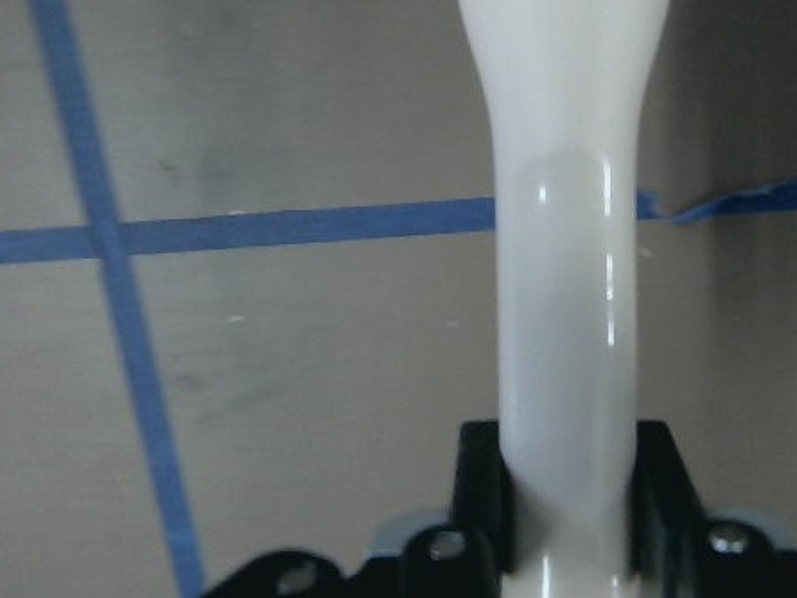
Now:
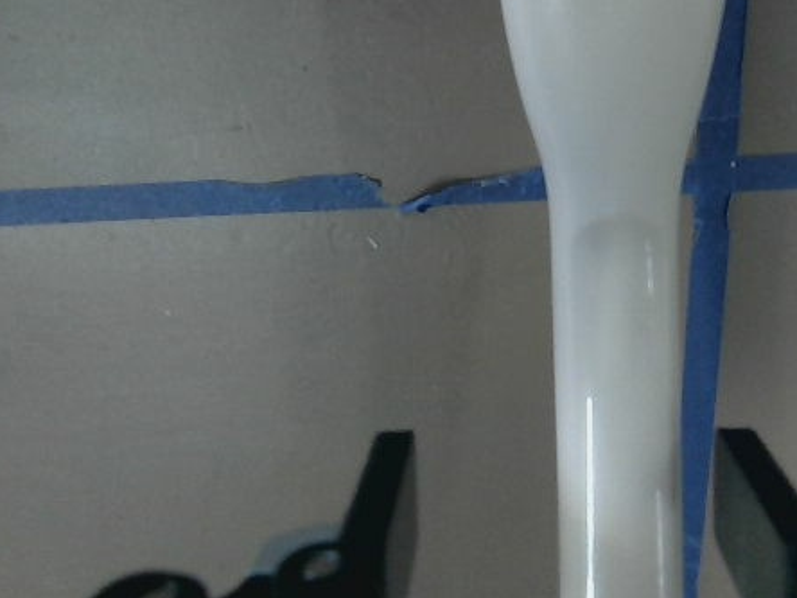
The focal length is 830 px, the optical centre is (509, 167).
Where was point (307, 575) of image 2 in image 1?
on the gripper
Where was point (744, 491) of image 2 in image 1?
on the gripper
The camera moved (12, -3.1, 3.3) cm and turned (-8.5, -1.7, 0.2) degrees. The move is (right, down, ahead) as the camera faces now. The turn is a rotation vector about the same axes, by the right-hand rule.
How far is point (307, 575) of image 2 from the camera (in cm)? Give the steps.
Match in image 1: it moves with the camera, so can't triangulate
Depth by eye ≈ 10.6 cm
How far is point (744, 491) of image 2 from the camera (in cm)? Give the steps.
Match in image 1: it moves with the camera, so can't triangulate
Depth by eye ≈ 13.4 cm
